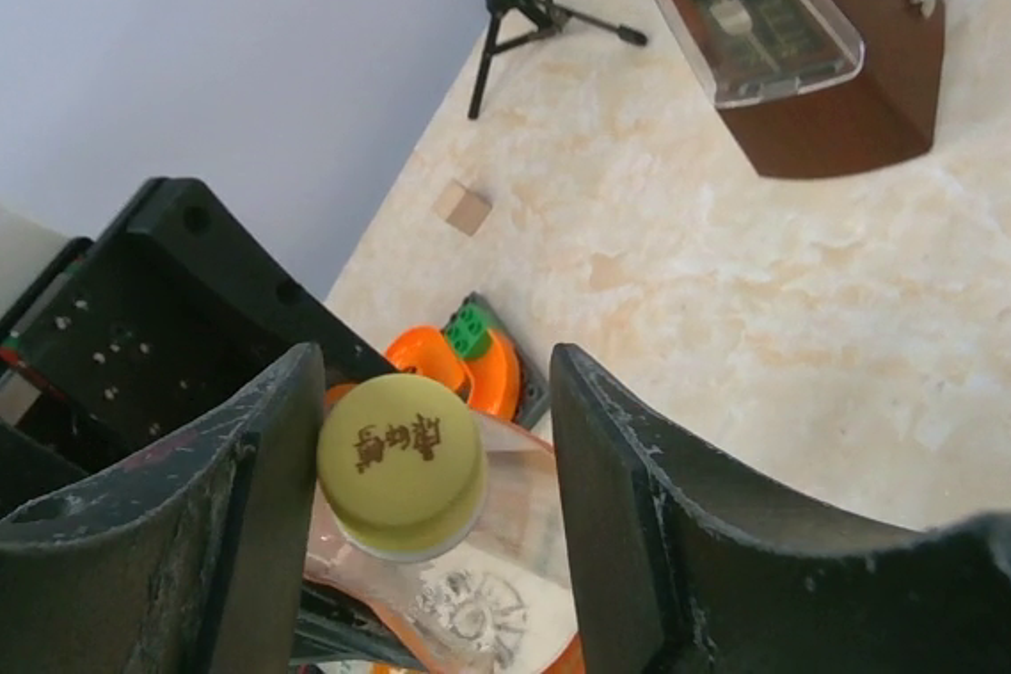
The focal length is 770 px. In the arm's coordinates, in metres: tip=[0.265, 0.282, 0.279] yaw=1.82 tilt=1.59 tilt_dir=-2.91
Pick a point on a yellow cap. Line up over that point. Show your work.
Yellow cap: at (398, 443)
Going straight down, the gripper lands at: (935, 632)
Error right in the picture ≈ 0.003 m
Error up in the picture ≈ -0.022 m, after correcting for the viewing angle (in raw pixels, the point is above the landing spot)
Picture right, in the arm's axes = (cos(yaw), sin(yaw)) = (cos(1.82), sin(1.82)) = (-0.247, 0.969)
Picture up, in the arm's axes = (-sin(yaw), cos(yaw)) = (-0.969, -0.247)
Move = error right · picture right + error up · picture up = 0.003 · (-0.247, 0.969) + (-0.022) · (-0.969, -0.247) = (0.021, 0.008) m
New position = tip + move = (0.265, 0.282) + (0.021, 0.008) = (0.286, 0.290) m
Length of the move = √(0.021² + 0.008²) = 0.022 m
Already lined up (within 0.02 m)? 0.022 ≥ 0.02, so no
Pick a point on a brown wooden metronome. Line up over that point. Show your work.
Brown wooden metronome: at (800, 6)
Going straight down, the gripper lands at: (935, 632)
Error right in the picture ≈ 0.072 m, after correcting for the viewing angle (in raw pixels, the point is left of the landing spot)
Error up in the picture ≈ 0.219 m
Picture right, in the arm's axes = (cos(yaw), sin(yaw)) = (cos(1.82), sin(1.82)) = (-0.247, 0.969)
Picture up, in the arm's axes = (-sin(yaw), cos(yaw)) = (-0.969, -0.247)
Move = error right · picture right + error up · picture up = 0.072 · (-0.247, 0.969) + 0.219 · (-0.969, -0.247) = (-0.230, 0.016) m
New position = tip + move = (0.265, 0.282) + (-0.230, 0.016) = (0.035, 0.298) m
Length of the move = √((-0.230)² + 0.016²) = 0.231 m
Already lined up (within 0.02 m)? 0.231 ≥ 0.02, so no
